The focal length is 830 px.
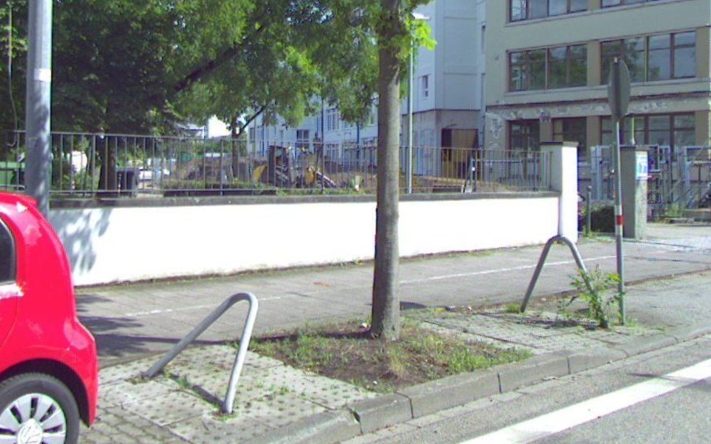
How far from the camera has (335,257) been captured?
12.2 m

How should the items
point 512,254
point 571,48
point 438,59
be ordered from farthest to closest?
point 438,59, point 571,48, point 512,254

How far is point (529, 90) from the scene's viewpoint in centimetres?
5229

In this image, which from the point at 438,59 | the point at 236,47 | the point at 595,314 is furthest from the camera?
the point at 438,59

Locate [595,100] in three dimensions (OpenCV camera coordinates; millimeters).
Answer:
(13305, -6705, 49833)

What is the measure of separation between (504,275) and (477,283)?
0.89m

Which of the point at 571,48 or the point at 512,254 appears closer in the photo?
the point at 512,254

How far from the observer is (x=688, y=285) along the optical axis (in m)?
12.2

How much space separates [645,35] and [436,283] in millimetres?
42175

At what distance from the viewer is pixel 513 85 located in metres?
53.4

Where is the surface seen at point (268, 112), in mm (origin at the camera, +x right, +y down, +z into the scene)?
(-3078, -3740, 29175)

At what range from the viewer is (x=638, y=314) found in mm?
9547

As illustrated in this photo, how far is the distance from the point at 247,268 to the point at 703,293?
5.71 m

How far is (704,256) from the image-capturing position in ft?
50.8

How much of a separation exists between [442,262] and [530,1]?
42.6 m

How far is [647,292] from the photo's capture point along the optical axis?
11.4 meters

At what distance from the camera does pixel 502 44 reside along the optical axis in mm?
53412

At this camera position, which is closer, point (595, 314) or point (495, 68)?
point (595, 314)

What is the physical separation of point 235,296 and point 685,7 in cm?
4280

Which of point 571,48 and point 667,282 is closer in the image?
point 667,282

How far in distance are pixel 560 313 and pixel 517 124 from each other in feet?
147

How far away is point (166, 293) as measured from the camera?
30.2 ft

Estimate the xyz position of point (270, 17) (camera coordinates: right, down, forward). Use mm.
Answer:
(-2087, -4840, 20056)
